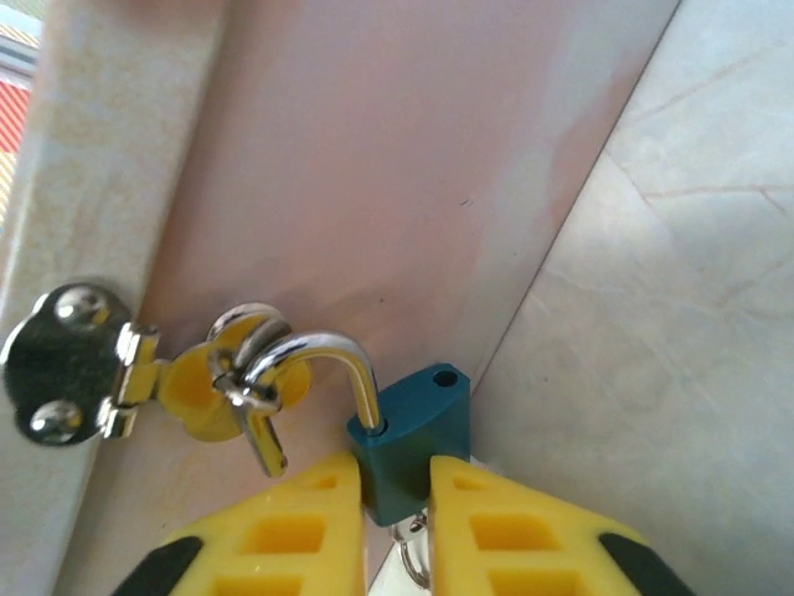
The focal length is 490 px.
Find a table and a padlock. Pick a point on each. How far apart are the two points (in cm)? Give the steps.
Table: pixel (670, 247), depth ≈ 8.1 cm
Padlock: pixel (416, 428), depth ≈ 8.5 cm
Offset in the image plane ≈ 5.3 cm
Depth offset = 8.5 - 8.1 = 0.4 cm
Total distance = √(offset in the image plane² + depth offset²) = √(5.3² + 0.4²) = 5.3 cm
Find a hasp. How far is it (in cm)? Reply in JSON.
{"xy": [75, 360], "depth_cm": 6.3}
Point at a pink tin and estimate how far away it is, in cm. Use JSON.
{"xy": [372, 162], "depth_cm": 7.4}
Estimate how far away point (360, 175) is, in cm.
7.4
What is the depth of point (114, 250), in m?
0.062
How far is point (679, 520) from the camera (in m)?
0.073
